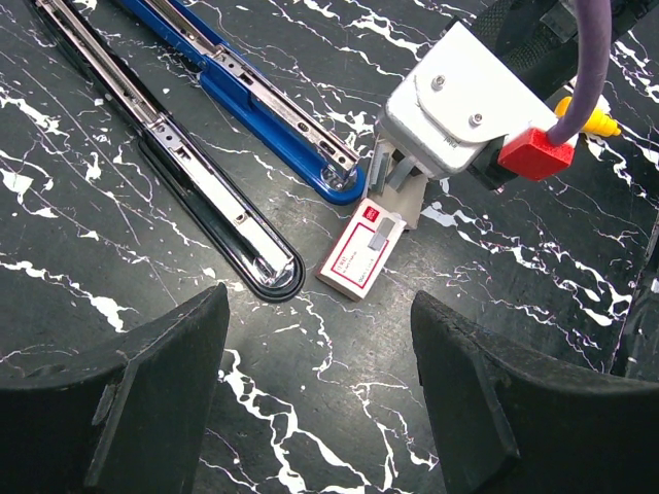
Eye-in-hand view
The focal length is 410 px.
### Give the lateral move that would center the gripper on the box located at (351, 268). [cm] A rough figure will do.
2 cm to the right

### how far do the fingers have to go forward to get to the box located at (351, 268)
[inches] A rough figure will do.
4 in

